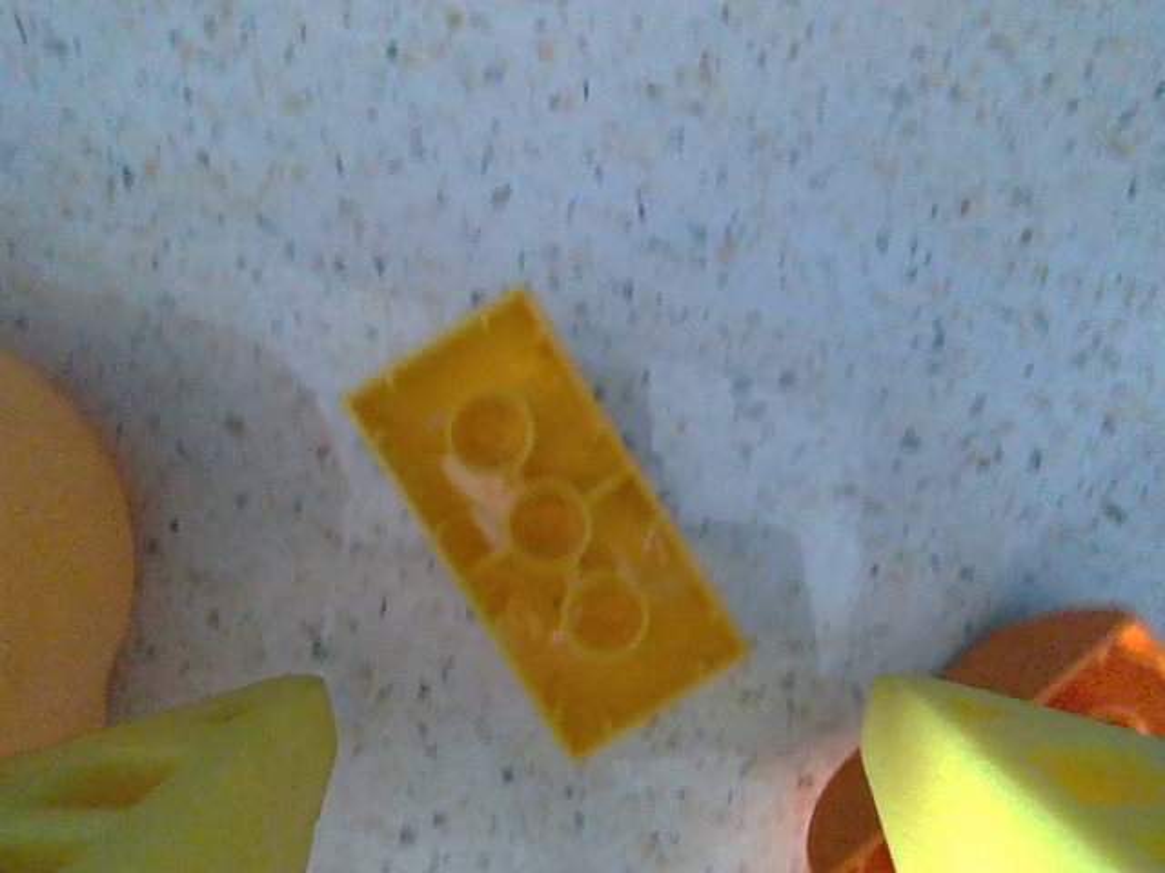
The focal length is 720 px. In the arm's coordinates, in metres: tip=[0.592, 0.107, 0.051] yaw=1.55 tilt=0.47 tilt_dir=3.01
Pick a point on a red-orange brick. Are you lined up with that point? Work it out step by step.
Red-orange brick: at (1102, 661)
Going straight down, the gripper lands at: (587, 658)
Offset right in the image ~ 0.078 m
Offset up in the image ~ 0.001 m
Image right, in the arm's axes = (cos(yaw), sin(yaw)) = (cos(1.55), sin(1.55)) = (0.021, 1.000)
Image up, in the arm's axes = (-sin(yaw), cos(yaw)) = (-1.000, 0.021)
Move = offset right * image right + offset up * image up = 0.078 * (0.021, 1.000) + 0.001 * (-1.000, 0.021) = (0.001, 0.078) m
Goal = tip + move = (0.592, 0.107) + (0.001, 0.078) = (0.593, 0.185) m
Distance to move = sqrt(0.001**2 + 0.078**2) = 0.078 m
Lined up (within 0.02 m)? 0.078 >= 0.02, so no
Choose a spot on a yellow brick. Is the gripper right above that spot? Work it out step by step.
Yellow brick: at (548, 519)
Going straight down, the gripper lands at: (587, 658)
Offset right in the image ~ -0.006 m
Offset up in the image ~ 0.023 m
Image right, in the arm's axes = (cos(yaw), sin(yaw)) = (cos(1.55), sin(1.55)) = (0.021, 1.000)
Image up, in the arm's axes = (-sin(yaw), cos(yaw)) = (-1.000, 0.021)
Move = offset right * image right + offset up * image up = -0.006 * (0.021, 1.000) + 0.023 * (-1.000, 0.021) = (-0.023, -0.006) m
Goal = tip + move = (0.592, 0.107) + (-0.023, -0.006) = (0.569, 0.101) m
Distance to move = sqrt((-0.023)**2 + (-0.006)**2) = 0.024 m
Lined up (within 0.02 m)? 0.024 >= 0.02, so no
